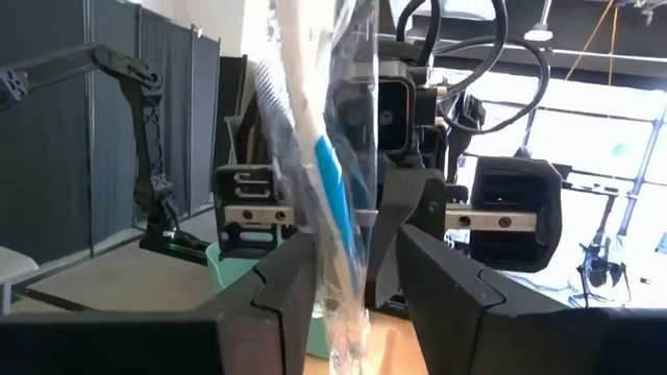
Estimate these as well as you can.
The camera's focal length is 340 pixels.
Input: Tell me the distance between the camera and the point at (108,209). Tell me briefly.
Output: Looks like 2.48 metres.
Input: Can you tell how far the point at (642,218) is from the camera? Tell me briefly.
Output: It's 3.54 metres away.
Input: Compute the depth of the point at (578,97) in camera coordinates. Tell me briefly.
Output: It's 3.60 metres away.
